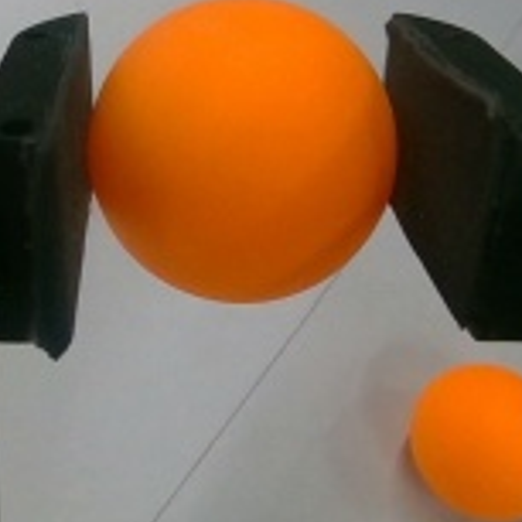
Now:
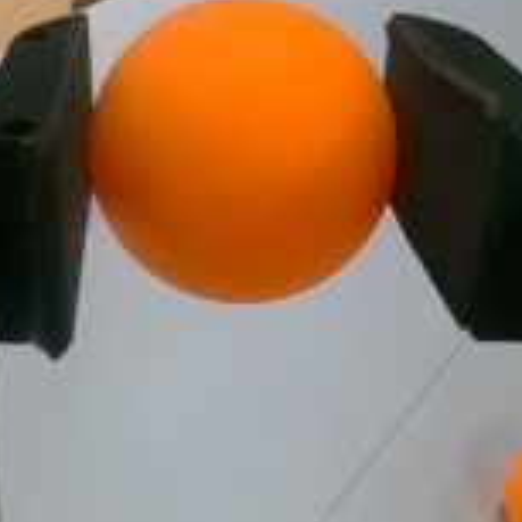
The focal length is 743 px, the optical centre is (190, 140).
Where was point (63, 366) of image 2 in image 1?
out of view
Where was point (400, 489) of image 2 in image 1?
[283, 434]
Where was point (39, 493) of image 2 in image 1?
out of view
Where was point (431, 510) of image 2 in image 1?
[321, 457]
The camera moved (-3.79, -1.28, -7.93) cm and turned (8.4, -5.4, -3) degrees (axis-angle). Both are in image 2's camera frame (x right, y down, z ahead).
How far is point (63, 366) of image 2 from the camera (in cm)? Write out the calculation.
Same point in image 1: out of view, so can't triangulate
Depth by eye ≈ 30.7 cm
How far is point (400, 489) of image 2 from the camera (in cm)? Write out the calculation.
Same point in image 1: (283, 434)
Lens distortion: small
Without the rotation = (283, 434) rotated by (-8.4, 5.4, 3) degrees = (345, 582)
Parallax in y = 582 - 489 = 93 px
Pixels from centre = 582 - 140 = 442 px
Depth = (focal length · move down - pixels from centre · move ahead) / parallax = (743 · (-1.28) - 442 · (-7.93)) / 93 = (-951.04 - (-3505.06)) / 93 = 2554.02 / 93 = 27.5 cm
